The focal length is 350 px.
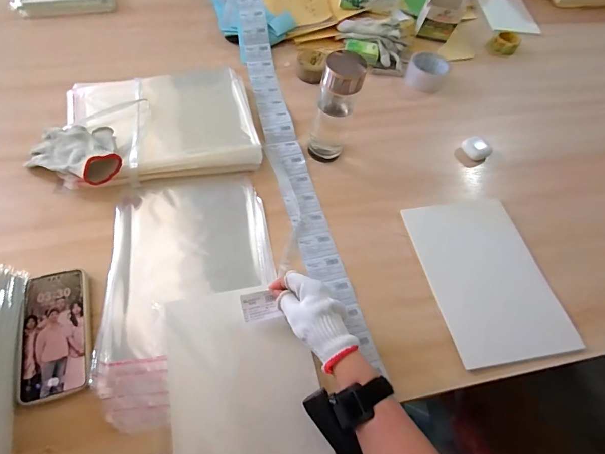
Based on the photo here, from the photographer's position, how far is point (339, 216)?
0.638 meters

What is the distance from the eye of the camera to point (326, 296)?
436 millimetres

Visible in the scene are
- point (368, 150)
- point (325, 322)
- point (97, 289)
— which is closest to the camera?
point (325, 322)

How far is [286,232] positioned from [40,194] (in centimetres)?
41.6

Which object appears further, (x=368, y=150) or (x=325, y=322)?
(x=368, y=150)

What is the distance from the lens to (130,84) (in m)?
0.661

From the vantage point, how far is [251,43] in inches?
31.57

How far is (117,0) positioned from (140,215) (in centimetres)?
68.6

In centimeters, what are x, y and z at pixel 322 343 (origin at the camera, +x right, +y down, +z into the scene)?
(2.1, 13.3, 41.0)

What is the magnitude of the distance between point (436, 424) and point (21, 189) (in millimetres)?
1116

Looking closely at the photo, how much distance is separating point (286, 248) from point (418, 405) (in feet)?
1.999

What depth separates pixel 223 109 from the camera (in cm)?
73.2

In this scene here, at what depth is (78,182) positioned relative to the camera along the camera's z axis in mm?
548

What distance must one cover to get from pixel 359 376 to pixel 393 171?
0.413 m

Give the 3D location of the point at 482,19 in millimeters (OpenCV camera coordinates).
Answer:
(488, -569, 1003)

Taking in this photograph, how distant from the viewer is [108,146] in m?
0.565

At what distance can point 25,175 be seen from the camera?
0.579m

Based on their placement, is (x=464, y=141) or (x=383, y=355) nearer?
(x=383, y=355)

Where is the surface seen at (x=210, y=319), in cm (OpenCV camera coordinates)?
(-13.0, 12.8, 48.4)

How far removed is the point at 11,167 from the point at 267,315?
544 millimetres

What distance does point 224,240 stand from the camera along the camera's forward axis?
56.2 cm

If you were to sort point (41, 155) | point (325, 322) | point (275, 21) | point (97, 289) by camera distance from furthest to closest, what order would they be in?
point (275, 21), point (41, 155), point (97, 289), point (325, 322)

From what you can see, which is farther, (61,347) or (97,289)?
(97,289)
